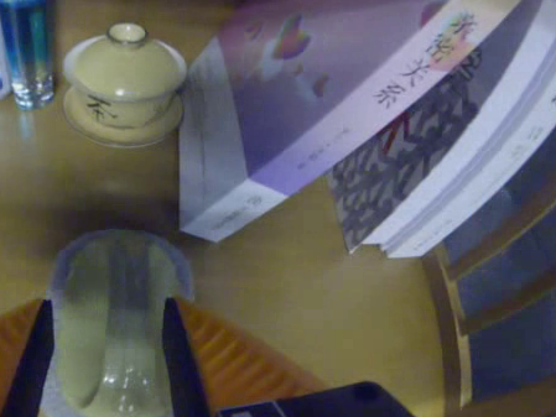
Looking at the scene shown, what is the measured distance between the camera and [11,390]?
0.074 meters

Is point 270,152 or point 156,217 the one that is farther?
point 156,217

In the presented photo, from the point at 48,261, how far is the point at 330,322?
173mm

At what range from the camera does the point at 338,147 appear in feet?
0.609

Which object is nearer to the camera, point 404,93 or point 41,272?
point 404,93

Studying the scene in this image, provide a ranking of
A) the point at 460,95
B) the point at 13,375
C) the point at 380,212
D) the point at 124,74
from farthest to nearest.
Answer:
the point at 380,212
the point at 124,74
the point at 460,95
the point at 13,375

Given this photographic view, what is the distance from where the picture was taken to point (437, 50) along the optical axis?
145 millimetres

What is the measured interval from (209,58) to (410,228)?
0.642ft

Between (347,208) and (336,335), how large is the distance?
0.325 feet

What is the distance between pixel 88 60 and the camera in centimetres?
21.9

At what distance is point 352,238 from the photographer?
0.279 metres

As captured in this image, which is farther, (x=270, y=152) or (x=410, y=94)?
(x=270, y=152)

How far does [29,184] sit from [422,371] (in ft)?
0.995

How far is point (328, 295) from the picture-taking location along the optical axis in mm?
256

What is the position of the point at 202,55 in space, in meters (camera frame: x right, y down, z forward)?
(-0.052, -0.135, 0.288)

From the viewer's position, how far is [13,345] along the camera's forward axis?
94mm

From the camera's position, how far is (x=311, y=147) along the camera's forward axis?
0.604 ft

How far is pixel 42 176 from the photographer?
0.229m

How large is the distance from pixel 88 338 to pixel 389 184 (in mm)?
189

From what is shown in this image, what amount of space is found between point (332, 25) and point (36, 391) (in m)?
0.207

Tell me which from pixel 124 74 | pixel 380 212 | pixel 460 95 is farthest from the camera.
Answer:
pixel 380 212

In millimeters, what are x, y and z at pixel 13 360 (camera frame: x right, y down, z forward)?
(-66, 51, 87)

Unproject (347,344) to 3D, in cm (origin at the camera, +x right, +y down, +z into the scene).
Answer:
(5.0, 9.5, 24.0)
